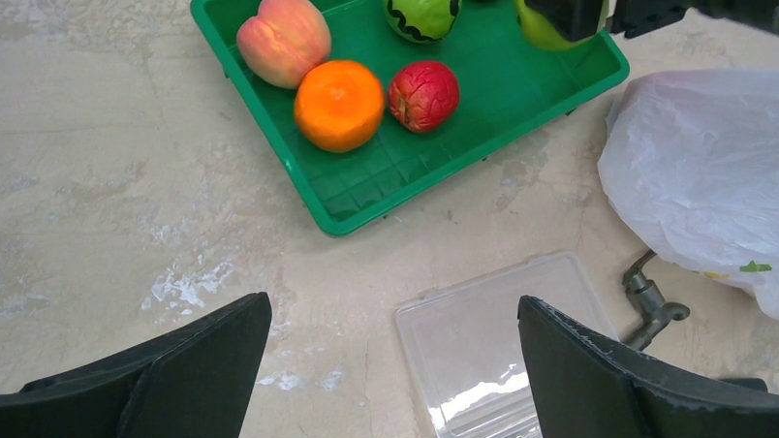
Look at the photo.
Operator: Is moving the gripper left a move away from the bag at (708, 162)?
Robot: yep
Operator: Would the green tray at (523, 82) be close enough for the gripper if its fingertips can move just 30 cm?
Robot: nope
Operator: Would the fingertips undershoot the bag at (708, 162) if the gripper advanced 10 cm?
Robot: yep
